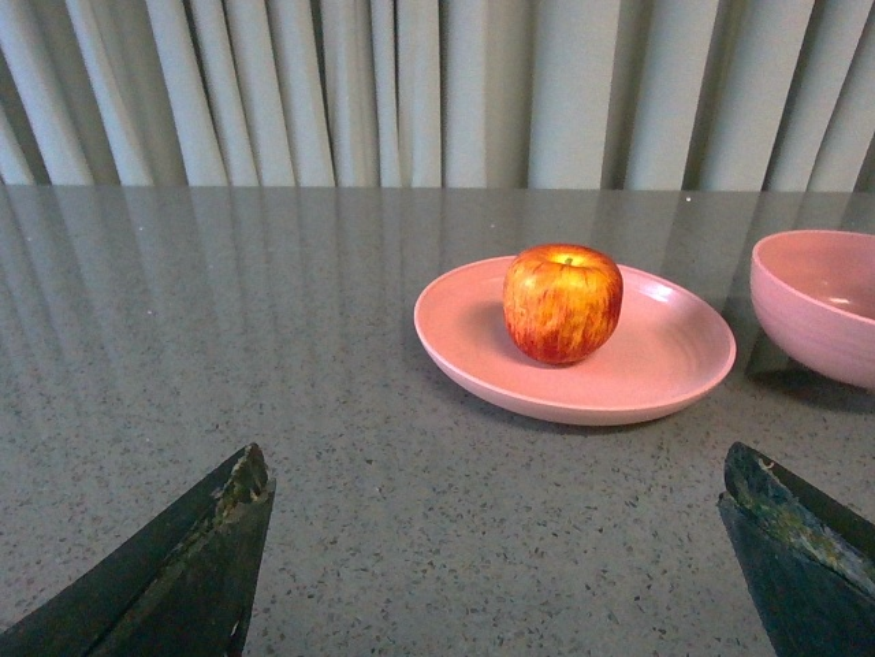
**Question:** To end up at the round red-and-yellow streaked apple, should the bowl located at (812,277) be nudged left or right?
**Answer:** left

**Question:** Would a leftward move of the gripper carry it toward the plate located at (670,349)?
**Answer:** no

